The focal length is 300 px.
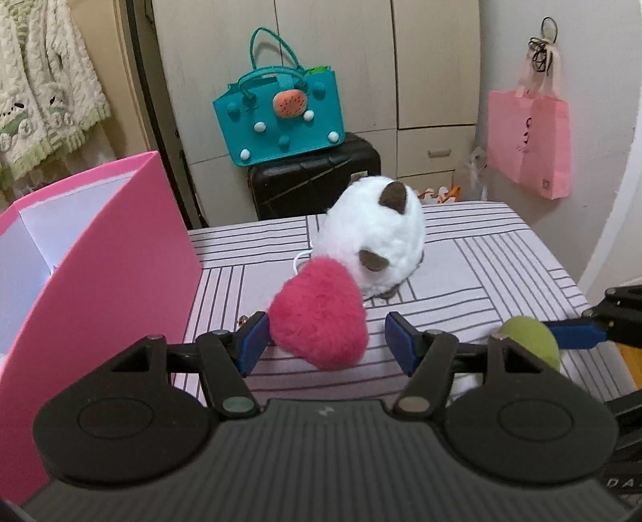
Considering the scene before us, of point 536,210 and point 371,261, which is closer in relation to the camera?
point 371,261

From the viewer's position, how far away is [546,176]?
23.69 inches

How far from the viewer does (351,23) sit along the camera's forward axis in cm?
70.2

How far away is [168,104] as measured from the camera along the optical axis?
0.937m

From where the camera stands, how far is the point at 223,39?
66.5cm

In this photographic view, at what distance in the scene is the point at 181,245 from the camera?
20.7cm

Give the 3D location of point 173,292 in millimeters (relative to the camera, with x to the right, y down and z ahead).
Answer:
(-103, 30, 185)

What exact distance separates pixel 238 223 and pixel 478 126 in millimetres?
978

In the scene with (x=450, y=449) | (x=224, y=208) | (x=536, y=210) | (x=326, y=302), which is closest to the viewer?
(x=450, y=449)

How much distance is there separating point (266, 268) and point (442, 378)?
18.9cm

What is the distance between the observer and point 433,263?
22.9 cm

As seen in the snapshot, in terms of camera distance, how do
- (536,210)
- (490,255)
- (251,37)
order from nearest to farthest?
(490,255), (251,37), (536,210)

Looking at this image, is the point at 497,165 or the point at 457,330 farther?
the point at 497,165

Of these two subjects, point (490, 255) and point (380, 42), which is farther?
point (380, 42)

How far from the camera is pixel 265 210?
77.6 cm

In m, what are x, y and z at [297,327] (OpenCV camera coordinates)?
(-0.014, 0.042, 0.154)

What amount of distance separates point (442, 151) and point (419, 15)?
0.519m

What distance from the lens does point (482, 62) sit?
83.2cm

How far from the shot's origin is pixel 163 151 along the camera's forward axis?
63.7cm

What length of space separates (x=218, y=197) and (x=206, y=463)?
1.007m

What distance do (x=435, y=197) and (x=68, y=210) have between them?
1144mm

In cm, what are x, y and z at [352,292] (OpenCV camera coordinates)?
(1.6, 2.5, 16.8)

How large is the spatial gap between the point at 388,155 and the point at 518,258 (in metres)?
0.856
